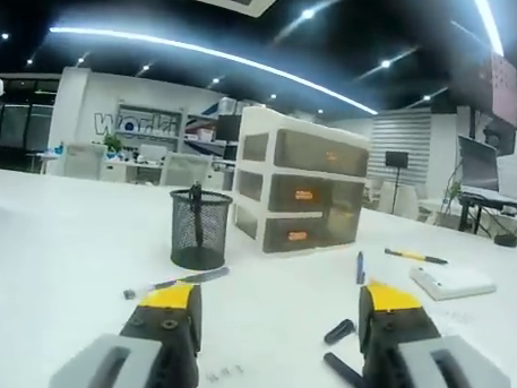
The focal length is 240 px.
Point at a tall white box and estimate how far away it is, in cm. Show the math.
Pixel: (300, 169)
Edges: (290, 250), (307, 121)
Span in pixels = sqrt((307 - 290)^2 + (250 - 121)^2) = 130 px
Real span ≈ 21.3 cm
Distance = focal length * real span / span in pixels = 240 * 21.3 / 130 = 39.3 cm
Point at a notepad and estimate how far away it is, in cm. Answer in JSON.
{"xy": [442, 282], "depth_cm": 25.8}
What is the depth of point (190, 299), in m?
0.09
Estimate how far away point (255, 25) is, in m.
2.77
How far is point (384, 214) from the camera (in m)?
0.96
